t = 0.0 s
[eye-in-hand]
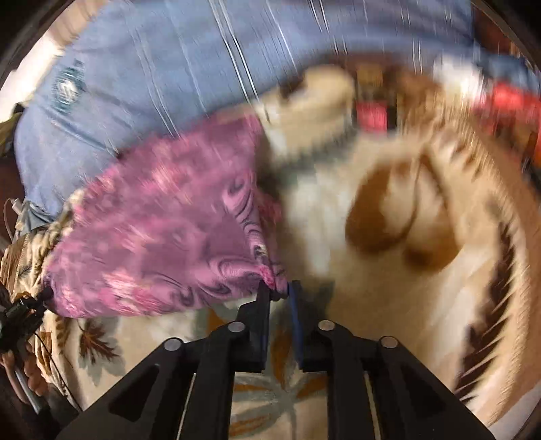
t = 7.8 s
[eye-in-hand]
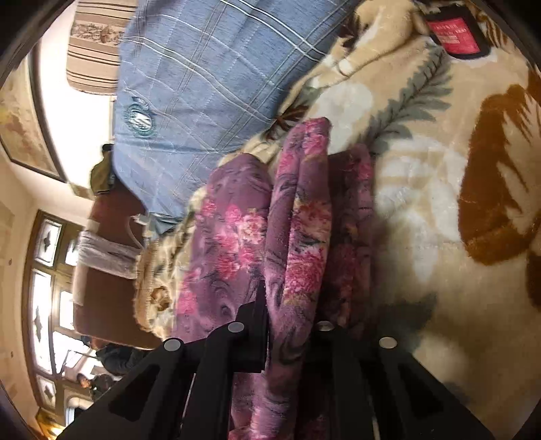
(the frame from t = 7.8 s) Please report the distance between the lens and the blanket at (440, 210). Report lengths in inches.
About 3.5 in

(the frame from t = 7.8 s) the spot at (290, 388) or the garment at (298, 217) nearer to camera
The spot at (290, 388)

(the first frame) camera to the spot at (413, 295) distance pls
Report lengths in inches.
About 4.7 in

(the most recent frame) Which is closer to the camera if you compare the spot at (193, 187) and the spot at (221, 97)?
The spot at (221, 97)

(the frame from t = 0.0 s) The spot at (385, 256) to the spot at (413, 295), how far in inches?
About 1.5 in

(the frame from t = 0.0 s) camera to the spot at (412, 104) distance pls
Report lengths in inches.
About 7.5 in

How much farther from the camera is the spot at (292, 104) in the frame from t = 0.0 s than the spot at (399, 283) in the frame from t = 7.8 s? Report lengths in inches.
6.2 in

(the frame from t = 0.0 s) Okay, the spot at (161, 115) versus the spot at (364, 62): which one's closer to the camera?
The spot at (364, 62)

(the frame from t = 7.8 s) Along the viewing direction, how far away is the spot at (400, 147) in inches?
About 4.4 in

